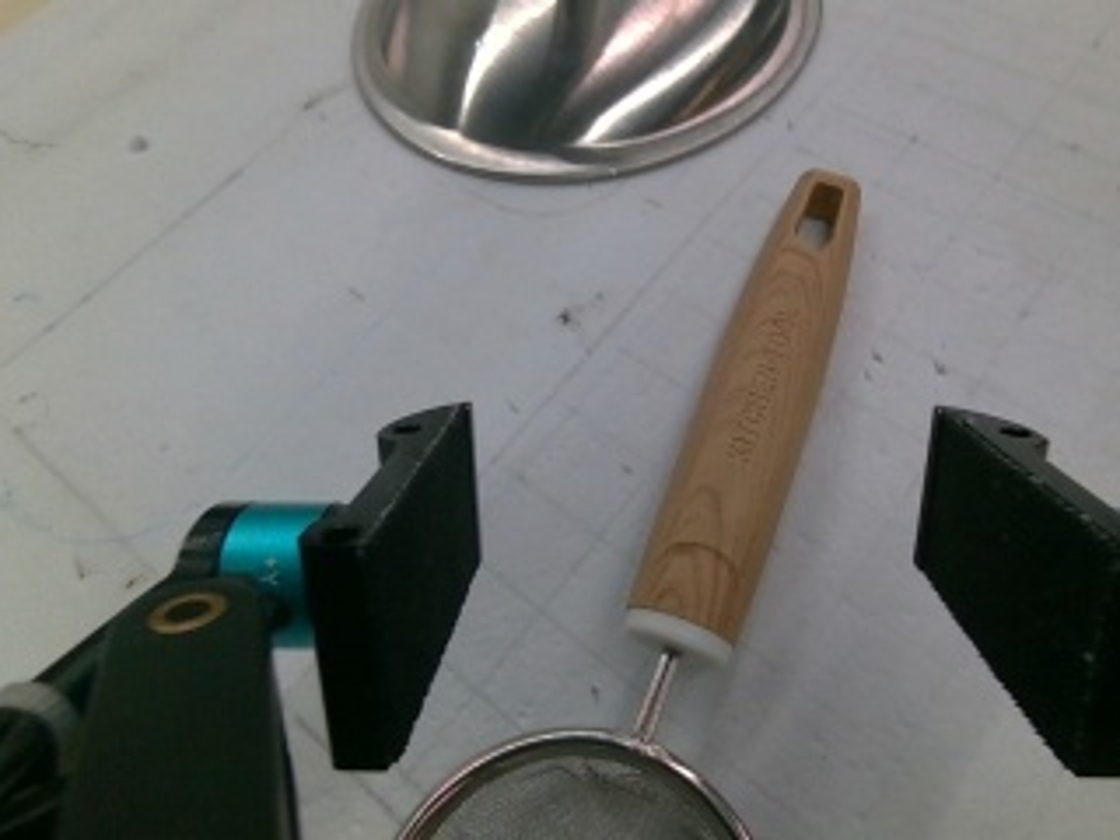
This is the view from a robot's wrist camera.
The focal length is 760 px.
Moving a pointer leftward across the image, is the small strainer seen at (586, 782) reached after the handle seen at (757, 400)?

yes

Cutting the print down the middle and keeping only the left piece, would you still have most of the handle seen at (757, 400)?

no

